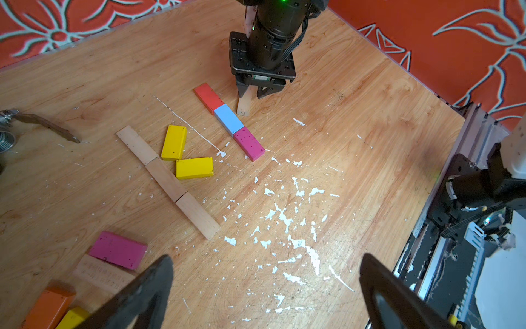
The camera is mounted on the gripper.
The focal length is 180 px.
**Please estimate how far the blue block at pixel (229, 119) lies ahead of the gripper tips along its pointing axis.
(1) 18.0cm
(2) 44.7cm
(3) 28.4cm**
3

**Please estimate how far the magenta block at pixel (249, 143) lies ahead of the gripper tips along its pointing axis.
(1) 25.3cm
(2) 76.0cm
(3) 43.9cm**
1

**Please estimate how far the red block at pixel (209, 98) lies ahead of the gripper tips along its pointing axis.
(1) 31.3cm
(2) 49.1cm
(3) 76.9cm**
1

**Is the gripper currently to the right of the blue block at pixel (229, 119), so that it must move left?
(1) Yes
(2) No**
1

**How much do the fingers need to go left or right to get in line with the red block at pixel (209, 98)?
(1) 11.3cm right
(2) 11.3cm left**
2

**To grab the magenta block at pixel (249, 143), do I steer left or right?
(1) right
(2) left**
2

